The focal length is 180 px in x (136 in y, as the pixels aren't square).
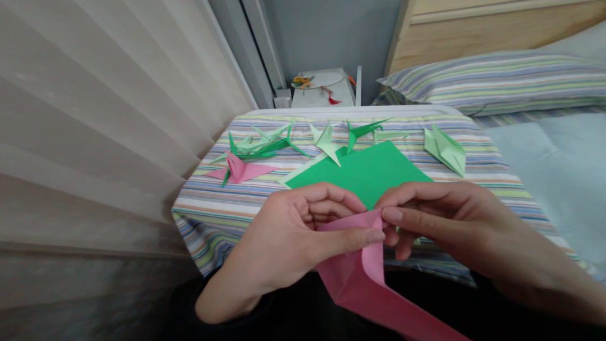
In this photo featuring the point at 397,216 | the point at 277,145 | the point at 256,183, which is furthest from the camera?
the point at 277,145

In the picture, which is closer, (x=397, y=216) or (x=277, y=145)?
(x=397, y=216)

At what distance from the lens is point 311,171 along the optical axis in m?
0.287

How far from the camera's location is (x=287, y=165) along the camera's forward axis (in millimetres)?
299

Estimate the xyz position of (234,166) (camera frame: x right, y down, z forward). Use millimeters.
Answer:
(-108, -9, 279)

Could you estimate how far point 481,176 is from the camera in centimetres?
24.5

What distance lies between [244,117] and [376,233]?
0.421 metres

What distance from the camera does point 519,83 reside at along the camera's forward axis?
542 millimetres

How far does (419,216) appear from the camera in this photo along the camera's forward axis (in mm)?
127

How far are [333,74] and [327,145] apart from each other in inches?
30.16

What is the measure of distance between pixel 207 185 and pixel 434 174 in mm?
351

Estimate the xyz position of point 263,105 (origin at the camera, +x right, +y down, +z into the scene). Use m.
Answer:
(-0.163, -0.352, 0.714)

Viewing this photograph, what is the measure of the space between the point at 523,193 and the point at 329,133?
0.274m

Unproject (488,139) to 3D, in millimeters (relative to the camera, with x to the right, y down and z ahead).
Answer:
(315, -71, 296)

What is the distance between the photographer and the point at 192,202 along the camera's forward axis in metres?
0.279

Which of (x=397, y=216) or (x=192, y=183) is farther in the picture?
(x=192, y=183)

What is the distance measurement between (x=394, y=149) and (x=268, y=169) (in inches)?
8.34

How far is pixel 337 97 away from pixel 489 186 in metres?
0.604

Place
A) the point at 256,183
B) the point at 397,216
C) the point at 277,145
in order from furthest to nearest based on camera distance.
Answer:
the point at 277,145 > the point at 256,183 > the point at 397,216

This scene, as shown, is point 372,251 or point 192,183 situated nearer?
point 372,251

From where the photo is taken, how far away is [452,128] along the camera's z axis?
1.036ft

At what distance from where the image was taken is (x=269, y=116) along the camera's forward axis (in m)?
0.413

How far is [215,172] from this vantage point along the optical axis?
12.32 inches
